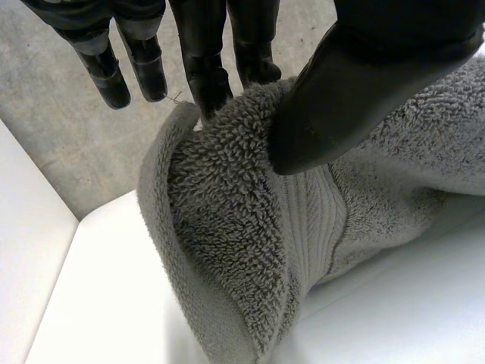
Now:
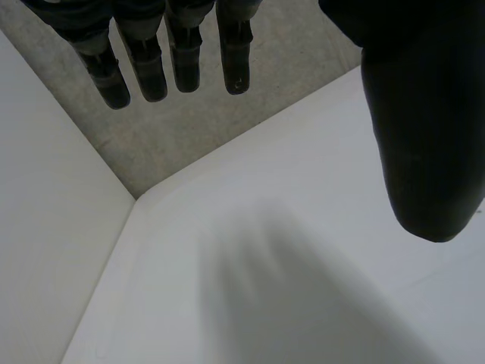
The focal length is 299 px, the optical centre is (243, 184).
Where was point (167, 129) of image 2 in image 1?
[116, 153]
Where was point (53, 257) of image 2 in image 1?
[1, 285]
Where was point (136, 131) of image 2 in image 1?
[84, 153]
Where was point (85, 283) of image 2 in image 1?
[32, 309]
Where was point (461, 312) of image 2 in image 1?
[347, 327]
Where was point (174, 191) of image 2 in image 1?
[122, 215]
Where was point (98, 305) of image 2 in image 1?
[48, 331]
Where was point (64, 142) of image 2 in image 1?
[9, 163]
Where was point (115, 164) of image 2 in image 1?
[59, 185]
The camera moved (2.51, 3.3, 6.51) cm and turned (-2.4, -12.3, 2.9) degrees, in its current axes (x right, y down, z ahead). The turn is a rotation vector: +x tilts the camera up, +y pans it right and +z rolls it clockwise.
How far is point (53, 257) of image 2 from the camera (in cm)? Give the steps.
Match in image 1: (1, 285)
Lens distortion: small
Without the rotation = (1, 285) rotated by (2.4, 12.3, -2.9) degrees = (99, 268)
Parallax in x = 99 − 53 = 46 px
Pixels from centre = 99 − 243 = -144 px
Depth = (focal length × move right − pixels from centre × move ahead) ÷ parallax = (299 × 2.51 − (-144) × 6.51) ÷ 46 = (750.49 − (-937.44)) ÷ 46 = 1687.93 ÷ 46 = 36.7 cm
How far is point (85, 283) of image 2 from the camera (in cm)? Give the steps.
Match in image 1: (32, 309)
Lens distortion: small
Without the rotation = (32, 309) rotated by (2.4, 12.3, -2.9) degrees = (124, 289)
Parallax in x = 124 − 85 = 39 px
Pixels from centre = 124 − 243 = -119 px
Depth = (focal length × move right − pixels from centre × move ahead) ÷ parallax = (299 × 2.51 − (-119) × 6.51) ÷ 39 = (750.49 − (-774.69)) ÷ 39 = 1525.18 ÷ 39 = 39.1 cm
